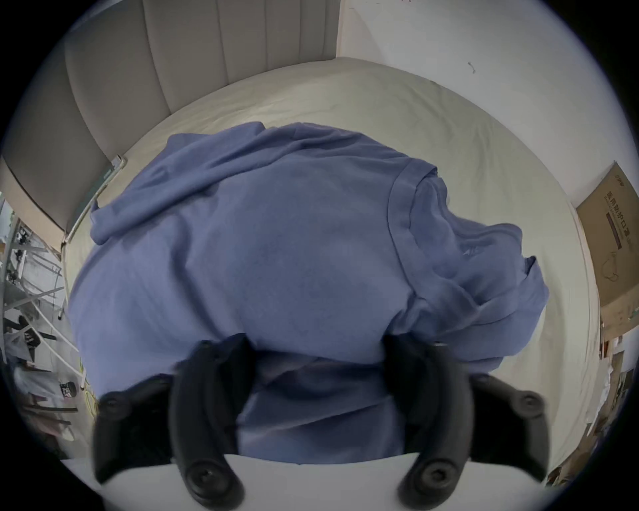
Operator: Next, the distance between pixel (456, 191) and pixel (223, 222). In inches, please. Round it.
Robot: Approx. 9 in.
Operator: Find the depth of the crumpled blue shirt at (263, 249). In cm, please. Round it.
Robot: Approx. 13 cm.
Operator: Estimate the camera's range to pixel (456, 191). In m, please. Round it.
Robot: Approx. 0.15 m.
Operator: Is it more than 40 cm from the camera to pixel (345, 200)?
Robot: No.
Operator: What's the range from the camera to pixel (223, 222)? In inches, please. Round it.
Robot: Approx. 6 in.
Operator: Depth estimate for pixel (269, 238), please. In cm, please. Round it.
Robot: Approx. 13 cm.
